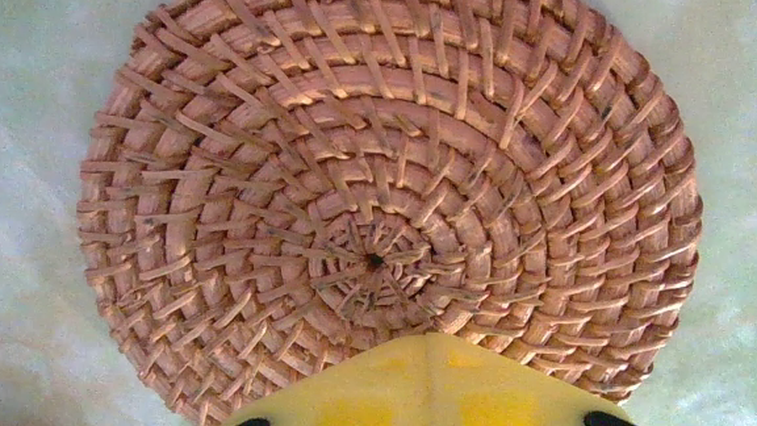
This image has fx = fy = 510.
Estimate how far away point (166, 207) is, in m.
0.08
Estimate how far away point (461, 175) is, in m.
0.08
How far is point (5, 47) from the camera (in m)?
0.08
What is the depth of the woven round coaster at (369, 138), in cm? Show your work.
True size ~ 10.0 cm
Edges: (83, 197), (691, 150)
Size in pixels = sqrt((691 - 83)**2 + (197 - 150)**2) = 610 px
Depth = focal length * true size / size in pixels = 510 * 10.0 / 610 = 8.4 cm
